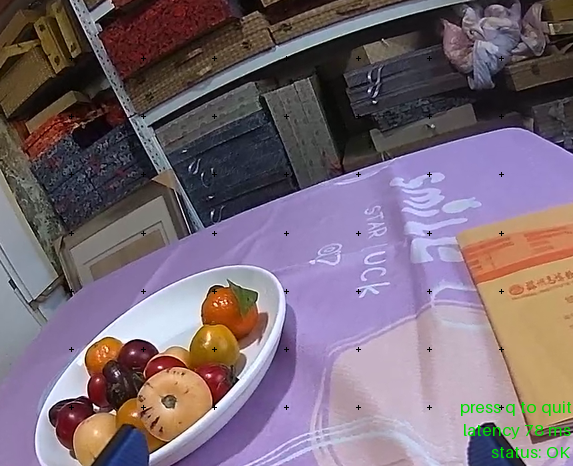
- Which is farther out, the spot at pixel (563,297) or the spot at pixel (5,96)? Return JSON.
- {"value": "spot at pixel (5,96)"}
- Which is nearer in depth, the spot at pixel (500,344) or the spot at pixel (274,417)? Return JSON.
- {"value": "spot at pixel (500,344)"}
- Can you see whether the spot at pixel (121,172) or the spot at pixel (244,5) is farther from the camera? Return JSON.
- {"value": "spot at pixel (121,172)"}
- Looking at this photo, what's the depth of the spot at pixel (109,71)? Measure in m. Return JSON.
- {"value_m": 1.30}
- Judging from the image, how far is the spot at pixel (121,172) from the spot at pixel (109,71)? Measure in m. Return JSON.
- {"value_m": 0.41}
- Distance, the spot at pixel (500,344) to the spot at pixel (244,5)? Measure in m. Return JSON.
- {"value_m": 1.37}
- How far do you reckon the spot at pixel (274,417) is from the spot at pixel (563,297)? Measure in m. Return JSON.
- {"value_m": 0.20}
